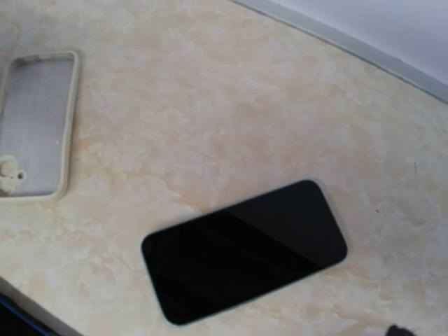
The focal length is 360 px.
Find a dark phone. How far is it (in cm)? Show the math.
Location: (212, 262)
Edges: (153, 284), (334, 219)
Size in the image = √((334 - 153)² + (284 - 219)²) = 192 px
True size ≈ 14.4 cm
Distance from the camera = focal length · true size / size in the image = 360 · 14.4 / 192 = 27.0 cm
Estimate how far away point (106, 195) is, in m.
0.279
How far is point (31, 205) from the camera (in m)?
0.274
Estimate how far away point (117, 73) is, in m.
0.325
